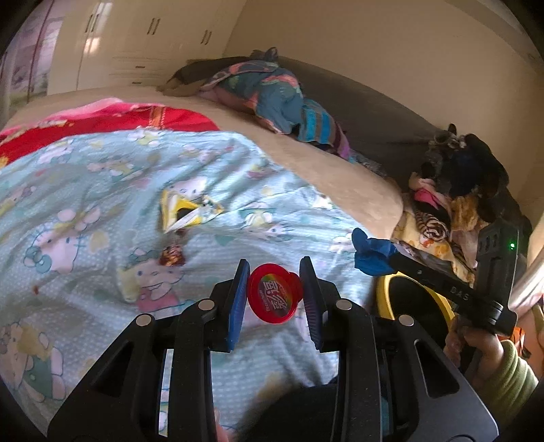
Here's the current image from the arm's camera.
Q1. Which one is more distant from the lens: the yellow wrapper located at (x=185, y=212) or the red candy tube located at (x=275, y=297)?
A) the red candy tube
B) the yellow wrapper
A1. B

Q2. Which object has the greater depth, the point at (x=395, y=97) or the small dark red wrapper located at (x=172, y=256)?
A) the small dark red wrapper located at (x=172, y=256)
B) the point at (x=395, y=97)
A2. B

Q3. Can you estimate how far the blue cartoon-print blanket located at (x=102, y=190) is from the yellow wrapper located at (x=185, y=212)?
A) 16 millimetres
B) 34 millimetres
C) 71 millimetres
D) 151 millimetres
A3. D

